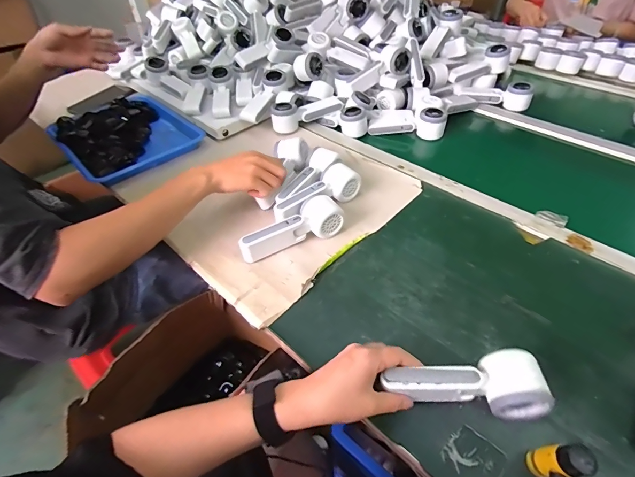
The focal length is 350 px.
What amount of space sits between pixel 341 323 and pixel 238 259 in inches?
7.60

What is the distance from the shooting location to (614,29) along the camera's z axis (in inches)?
51.08

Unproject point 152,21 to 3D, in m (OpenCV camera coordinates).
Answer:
(-0.508, -0.665, 1.072)

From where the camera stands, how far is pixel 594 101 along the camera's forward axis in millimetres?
1060

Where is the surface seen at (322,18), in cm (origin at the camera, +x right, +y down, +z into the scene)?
(1.4, -59.1, 93.9)

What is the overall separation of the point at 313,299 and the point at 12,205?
0.380m

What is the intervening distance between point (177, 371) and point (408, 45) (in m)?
1.037

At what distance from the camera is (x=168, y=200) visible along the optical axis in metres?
0.497

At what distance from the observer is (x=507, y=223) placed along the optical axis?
1.923 ft

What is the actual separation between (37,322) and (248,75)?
710mm

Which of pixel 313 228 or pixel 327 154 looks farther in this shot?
pixel 327 154

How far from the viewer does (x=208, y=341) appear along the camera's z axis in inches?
39.92

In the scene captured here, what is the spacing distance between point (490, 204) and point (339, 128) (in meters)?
0.374

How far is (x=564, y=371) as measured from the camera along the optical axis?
0.401 metres

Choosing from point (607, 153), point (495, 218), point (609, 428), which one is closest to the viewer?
point (609, 428)

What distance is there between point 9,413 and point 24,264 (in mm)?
1089

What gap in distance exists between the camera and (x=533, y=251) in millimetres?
538

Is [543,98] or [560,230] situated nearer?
[560,230]

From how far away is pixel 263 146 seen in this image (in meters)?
0.807

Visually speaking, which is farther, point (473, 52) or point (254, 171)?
point (473, 52)

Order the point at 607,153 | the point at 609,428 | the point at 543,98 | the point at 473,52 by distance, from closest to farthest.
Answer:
the point at 609,428
the point at 607,153
the point at 473,52
the point at 543,98

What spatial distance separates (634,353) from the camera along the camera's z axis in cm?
41.0

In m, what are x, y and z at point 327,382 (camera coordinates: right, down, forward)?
(0.010, 0.137, 0.333)
